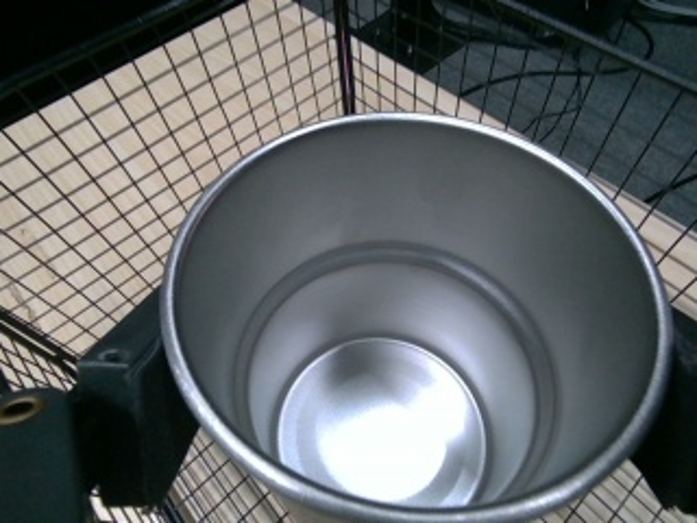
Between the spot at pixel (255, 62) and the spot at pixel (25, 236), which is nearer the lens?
the spot at pixel (25, 236)

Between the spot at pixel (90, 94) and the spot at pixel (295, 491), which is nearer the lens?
the spot at pixel (295, 491)

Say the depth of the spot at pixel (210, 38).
447 mm

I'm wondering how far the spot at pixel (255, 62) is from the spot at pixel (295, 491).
428 mm

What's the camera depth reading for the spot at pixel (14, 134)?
391 mm

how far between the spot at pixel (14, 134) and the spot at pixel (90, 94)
69 mm

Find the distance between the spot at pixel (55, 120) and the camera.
397 mm

